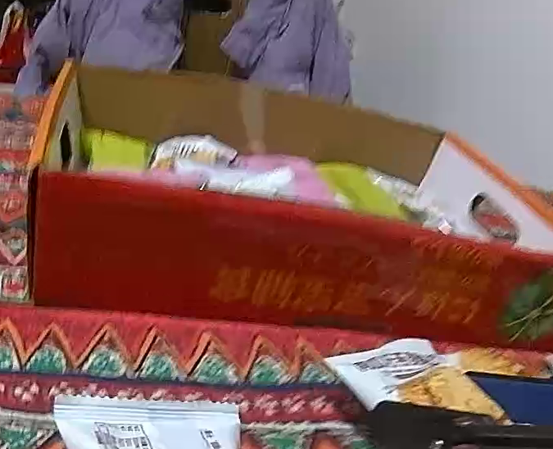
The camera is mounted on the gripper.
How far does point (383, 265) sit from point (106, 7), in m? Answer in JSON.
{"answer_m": 0.981}

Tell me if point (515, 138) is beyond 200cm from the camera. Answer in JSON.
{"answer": false}

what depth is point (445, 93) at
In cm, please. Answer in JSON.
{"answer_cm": 141.4}

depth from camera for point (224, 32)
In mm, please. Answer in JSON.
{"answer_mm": 1157}

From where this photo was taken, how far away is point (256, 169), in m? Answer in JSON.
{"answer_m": 0.450}

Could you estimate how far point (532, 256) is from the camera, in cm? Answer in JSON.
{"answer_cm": 32.1}

